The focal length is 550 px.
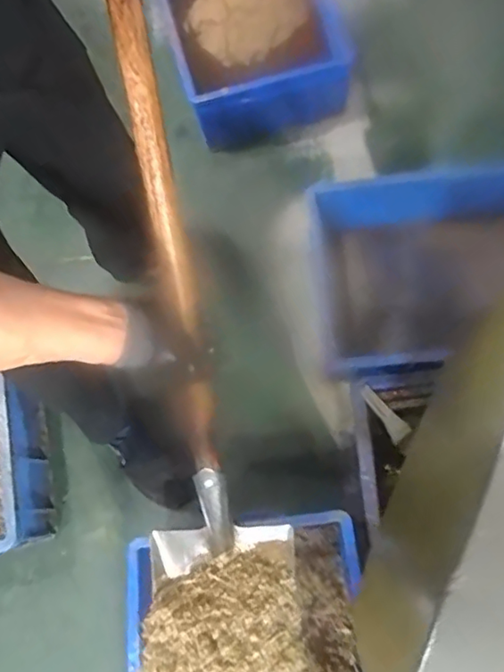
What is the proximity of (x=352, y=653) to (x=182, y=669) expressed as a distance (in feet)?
1.04

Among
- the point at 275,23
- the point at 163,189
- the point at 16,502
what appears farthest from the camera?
the point at 275,23

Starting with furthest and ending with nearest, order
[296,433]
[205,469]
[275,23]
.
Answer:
[275,23] → [296,433] → [205,469]

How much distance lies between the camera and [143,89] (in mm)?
509

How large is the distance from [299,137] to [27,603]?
1.10 meters

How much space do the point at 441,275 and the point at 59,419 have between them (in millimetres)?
835

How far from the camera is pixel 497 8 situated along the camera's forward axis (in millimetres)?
1352

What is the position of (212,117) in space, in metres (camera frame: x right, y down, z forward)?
(-0.083, -0.471, 1.171)

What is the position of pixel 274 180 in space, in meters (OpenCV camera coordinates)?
(0.052, -0.359, 1.253)

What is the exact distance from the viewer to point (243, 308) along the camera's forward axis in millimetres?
1194

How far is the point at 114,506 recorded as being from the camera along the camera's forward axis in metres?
1.12

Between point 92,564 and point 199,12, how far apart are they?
3.868ft

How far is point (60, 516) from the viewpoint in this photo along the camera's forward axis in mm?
1093

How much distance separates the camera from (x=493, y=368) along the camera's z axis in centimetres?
102.6

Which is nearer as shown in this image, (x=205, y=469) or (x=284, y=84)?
(x=205, y=469)

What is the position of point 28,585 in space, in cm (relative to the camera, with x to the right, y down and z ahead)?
(-41.1, 46.0, 107.3)

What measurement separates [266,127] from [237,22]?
23.2 centimetres

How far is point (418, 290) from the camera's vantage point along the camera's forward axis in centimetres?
114.7

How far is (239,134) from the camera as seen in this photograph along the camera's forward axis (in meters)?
1.23

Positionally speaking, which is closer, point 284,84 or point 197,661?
point 197,661

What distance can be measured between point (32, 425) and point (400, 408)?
703 mm

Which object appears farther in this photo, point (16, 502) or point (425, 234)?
point (425, 234)

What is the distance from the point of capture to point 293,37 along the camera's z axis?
1157 mm
